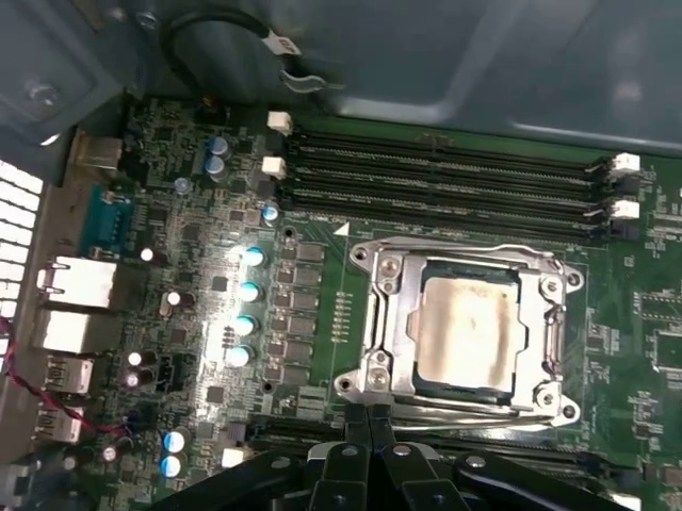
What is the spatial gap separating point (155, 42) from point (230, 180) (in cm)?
6.0

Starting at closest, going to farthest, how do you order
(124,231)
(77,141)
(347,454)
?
(347,454) → (77,141) → (124,231)

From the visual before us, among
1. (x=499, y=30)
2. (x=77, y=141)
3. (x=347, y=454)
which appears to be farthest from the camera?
(x=77, y=141)

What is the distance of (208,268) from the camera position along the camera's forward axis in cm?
18.2

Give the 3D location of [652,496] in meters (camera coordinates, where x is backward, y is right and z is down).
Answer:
(-0.172, 0.129, 0.097)

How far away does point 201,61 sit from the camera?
16.4 centimetres

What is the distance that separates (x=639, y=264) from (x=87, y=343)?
22.9 centimetres

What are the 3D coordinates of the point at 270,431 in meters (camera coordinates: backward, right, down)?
(-0.168, -0.027, 0.068)

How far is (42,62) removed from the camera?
0.381 ft

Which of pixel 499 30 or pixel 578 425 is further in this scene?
pixel 578 425

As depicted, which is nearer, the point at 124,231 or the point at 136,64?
the point at 136,64

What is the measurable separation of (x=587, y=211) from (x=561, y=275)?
32mm

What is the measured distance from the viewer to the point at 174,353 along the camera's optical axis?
0.175 meters

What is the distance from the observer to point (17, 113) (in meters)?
0.124

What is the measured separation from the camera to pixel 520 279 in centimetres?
17.7

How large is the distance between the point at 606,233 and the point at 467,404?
0.092m

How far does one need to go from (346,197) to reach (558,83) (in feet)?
0.301

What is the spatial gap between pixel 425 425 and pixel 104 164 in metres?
0.164

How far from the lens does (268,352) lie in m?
0.176

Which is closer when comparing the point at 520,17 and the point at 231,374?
the point at 520,17

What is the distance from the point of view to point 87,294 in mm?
151

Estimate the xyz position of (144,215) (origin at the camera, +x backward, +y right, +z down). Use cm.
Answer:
(-18.5, -8.5, -2.0)

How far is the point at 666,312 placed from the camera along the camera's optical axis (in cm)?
18.3
